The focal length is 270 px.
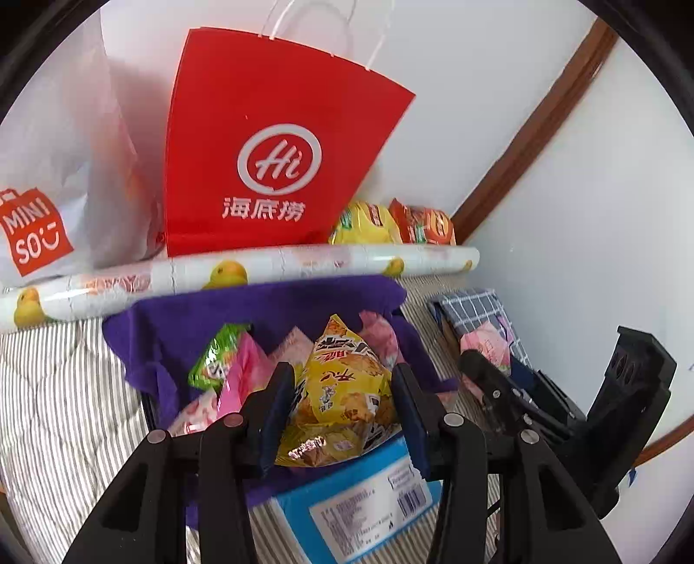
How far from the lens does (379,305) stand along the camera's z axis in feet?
1.200

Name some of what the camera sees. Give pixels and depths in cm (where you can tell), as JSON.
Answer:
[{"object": "pink packet", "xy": [488, 347], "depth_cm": 19.3}, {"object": "red paper bag", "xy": [269, 143], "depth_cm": 20.8}, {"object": "purple-lined bin", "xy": [260, 313], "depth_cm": 29.5}, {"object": "duck-print roll", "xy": [260, 273], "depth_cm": 28.1}, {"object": "yellow snack packet", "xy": [343, 382], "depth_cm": 10.3}, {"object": "white Miniso bag", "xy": [52, 182]}]

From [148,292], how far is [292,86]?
231mm

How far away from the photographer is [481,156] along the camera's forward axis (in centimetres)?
51.7

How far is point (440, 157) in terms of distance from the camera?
484mm

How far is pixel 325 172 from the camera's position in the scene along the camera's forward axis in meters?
0.267

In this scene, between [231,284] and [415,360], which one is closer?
[231,284]

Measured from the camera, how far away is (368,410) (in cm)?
9.4

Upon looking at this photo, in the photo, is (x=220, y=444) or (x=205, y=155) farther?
(x=205, y=155)

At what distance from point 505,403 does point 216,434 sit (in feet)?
0.529

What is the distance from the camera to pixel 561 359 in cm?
50.7

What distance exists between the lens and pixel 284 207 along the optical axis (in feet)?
0.946

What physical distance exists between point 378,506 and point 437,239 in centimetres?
51.9

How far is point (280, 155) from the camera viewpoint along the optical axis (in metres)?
0.224

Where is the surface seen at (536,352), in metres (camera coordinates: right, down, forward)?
(0.520, 0.136, 0.570)

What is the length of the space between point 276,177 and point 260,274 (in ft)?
0.346

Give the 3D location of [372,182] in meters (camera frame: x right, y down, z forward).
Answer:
(0.058, -0.231, 0.480)

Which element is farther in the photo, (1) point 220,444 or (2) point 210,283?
(2) point 210,283
